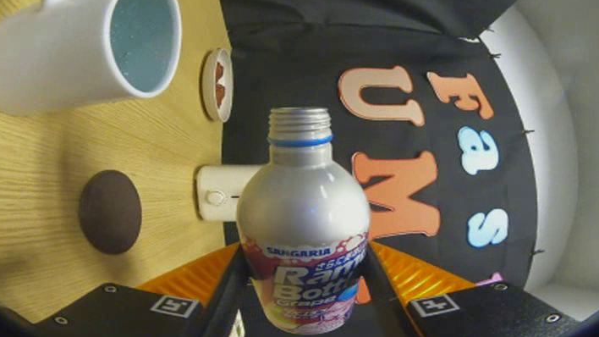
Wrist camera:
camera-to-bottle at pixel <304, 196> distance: 108 mm
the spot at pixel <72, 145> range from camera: 148 mm
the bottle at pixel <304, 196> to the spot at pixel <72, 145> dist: 171 mm
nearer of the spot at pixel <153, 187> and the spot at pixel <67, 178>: The spot at pixel <67, 178>
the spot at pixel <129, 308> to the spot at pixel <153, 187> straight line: 274 mm
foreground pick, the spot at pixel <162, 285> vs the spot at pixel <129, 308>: The spot at pixel <129, 308>
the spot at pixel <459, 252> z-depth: 778 mm
